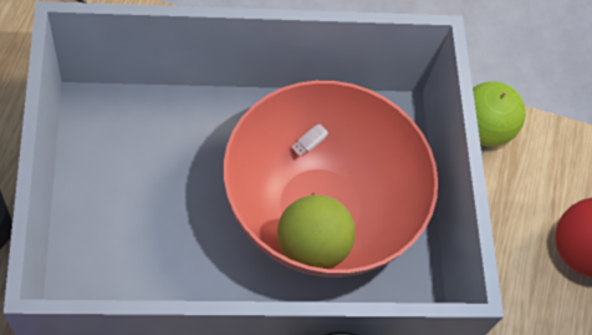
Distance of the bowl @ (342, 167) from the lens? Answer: 0.929 meters.
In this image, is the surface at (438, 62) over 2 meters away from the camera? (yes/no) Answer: No.
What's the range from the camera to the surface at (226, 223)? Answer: 0.893 meters.
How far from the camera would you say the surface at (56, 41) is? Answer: 0.883 meters.
